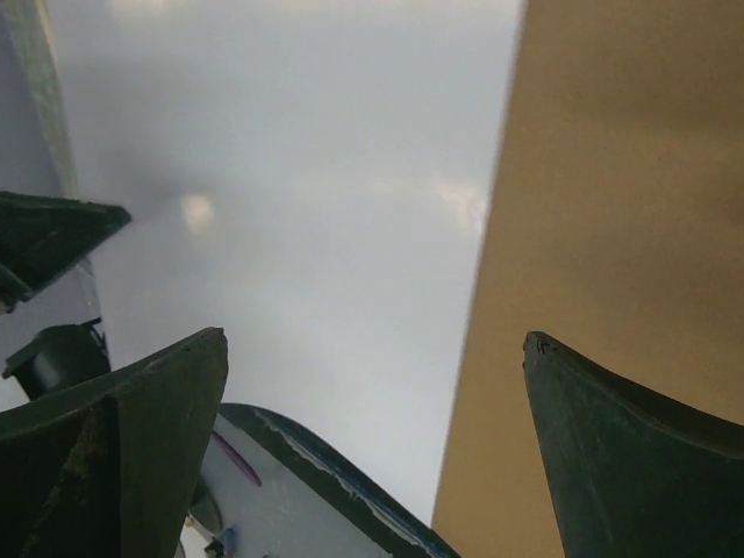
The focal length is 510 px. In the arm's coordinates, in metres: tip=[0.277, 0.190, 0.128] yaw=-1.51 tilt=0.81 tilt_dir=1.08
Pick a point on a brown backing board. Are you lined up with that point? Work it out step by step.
Brown backing board: pixel (679, 250)
Going straight down, the gripper lands at: (551, 231)
Offset right in the picture ≈ 0.051 m
Offset up in the picture ≈ 0.006 m (measured in the arm's xy plane; from this camera angle, the point appears below the landing spot)
Picture right, in the arm's axes = (cos(yaw), sin(yaw)) = (cos(-1.51), sin(-1.51)) = (0.061, -0.998)
Picture up, in the arm's axes = (-sin(yaw), cos(yaw)) = (0.998, 0.061)
Move = offset right * picture right + offset up * picture up = 0.051 * (0.061, -0.998) + 0.006 * (0.998, 0.061) = (0.009, -0.051) m
Target = tip + move = (0.277, 0.190) + (0.009, -0.051) = (0.286, 0.139) m
Distance to move = sqrt(0.009^2 + (-0.051)^2) = 0.052 m
Lined up (within 0.02 m)? 0.052 >= 0.02, so no
